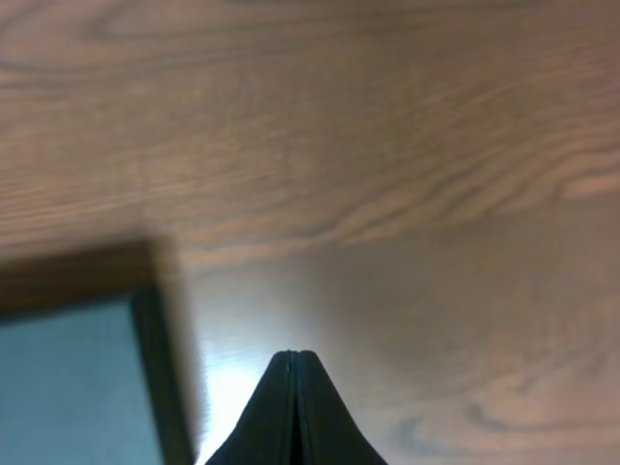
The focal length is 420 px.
Query: the depth at the surface at (505, 377)? [cm] Number only.
Result: 42.0
Query: Distance from the surface at (114, 337) to the surface at (247, 247)? [cm] Number only.
Result: 14.2
Query: Quick one: depth of the surface at (119, 207)? [cm] Number only.
Result: 39.5
Query: Find the distance between the surface at (10, 111) and the camera. [cm] Number only.
Result: 38.6
Query: Need depth of the surface at (182, 155) from the camera. [cm] Number only.
Result: 39.7
Query: Could you work out the distance between the surface at (505, 377) and the surface at (10, 111)? [cm] Number only.
Result: 54.6
Query: How far back from the lens is the surface at (478, 432)? [cm] Number only.
Result: 42.0
